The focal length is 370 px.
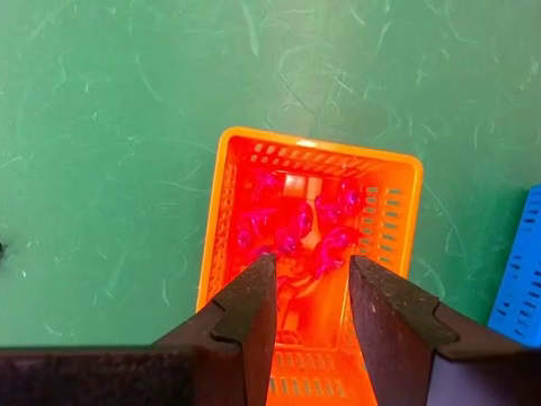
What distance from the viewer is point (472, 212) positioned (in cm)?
26.8

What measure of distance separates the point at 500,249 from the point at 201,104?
24.6 centimetres

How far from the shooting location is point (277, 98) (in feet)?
0.807

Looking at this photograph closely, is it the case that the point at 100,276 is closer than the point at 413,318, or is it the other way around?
the point at 413,318

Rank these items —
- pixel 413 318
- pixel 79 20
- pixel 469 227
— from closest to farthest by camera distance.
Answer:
pixel 413 318 → pixel 79 20 → pixel 469 227

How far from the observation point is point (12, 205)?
23.0cm

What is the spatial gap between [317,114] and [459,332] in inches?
8.10

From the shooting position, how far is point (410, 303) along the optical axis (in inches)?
2.86

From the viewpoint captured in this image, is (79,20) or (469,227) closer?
(79,20)

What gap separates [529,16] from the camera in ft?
0.866

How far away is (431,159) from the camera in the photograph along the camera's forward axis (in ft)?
0.858

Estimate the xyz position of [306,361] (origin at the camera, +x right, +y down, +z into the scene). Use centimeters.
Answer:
(2.4, 10.6, 24.2)

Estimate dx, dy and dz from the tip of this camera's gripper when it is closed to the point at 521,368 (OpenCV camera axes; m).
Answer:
(0.015, -0.001, -0.069)

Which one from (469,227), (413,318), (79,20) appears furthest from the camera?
(469,227)

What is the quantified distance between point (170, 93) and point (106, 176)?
0.221 ft

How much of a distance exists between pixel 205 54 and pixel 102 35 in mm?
64

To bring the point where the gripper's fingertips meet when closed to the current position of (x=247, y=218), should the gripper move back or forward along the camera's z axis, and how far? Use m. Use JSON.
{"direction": "forward", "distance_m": 0.134}

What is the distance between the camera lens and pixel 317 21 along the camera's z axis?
9.68 inches

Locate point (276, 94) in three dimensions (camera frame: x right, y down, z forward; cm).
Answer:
(0.4, -7.3, 24.6)

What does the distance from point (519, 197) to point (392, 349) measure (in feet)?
0.853

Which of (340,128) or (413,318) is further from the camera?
(340,128)

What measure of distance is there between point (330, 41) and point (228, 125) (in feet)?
0.299

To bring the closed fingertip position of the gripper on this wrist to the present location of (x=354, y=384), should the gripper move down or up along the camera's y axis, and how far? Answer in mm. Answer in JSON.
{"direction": "down", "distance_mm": 92}

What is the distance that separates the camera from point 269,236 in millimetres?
247

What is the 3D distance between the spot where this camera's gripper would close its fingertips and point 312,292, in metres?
0.151

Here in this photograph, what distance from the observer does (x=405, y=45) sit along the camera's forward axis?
0.833 feet

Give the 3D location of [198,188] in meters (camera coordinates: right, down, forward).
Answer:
(-0.047, -0.009, 0.243)
